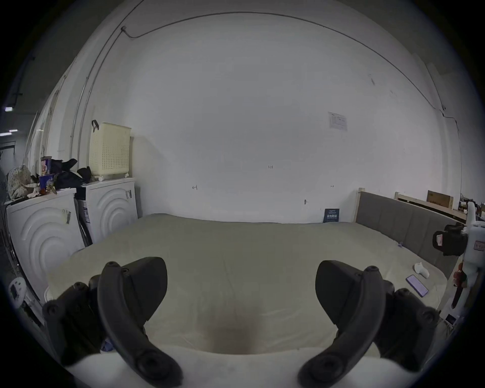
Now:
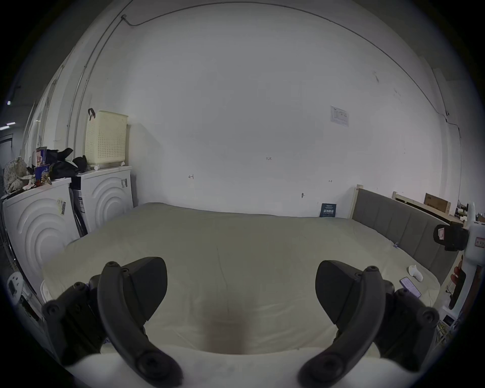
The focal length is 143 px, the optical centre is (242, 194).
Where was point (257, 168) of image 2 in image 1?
[259, 177]
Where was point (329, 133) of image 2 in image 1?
[329, 139]
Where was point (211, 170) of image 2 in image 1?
[214, 181]
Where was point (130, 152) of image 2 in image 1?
[134, 164]
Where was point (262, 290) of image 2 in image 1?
[268, 296]
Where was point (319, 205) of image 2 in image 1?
[322, 211]
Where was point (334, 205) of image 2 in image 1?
[337, 210]
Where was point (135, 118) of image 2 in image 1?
[138, 130]
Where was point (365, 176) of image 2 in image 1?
[367, 179]
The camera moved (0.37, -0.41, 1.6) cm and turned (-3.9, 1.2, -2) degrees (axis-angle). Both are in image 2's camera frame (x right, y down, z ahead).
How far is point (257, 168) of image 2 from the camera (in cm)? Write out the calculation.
In image 1: (259, 177)
Lens distortion: small
Corrected for the turn = (259, 177) rotated by (3.9, -1.2, 2) degrees = (257, 168)
Parallax in x = 257 - 257 = 0 px, too small to triangulate
Depth ~ 114.3 cm
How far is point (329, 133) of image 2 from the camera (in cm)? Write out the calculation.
In image 1: (329, 139)
Lens distortion: too large to triangulate
Depth ~ 105.6 cm
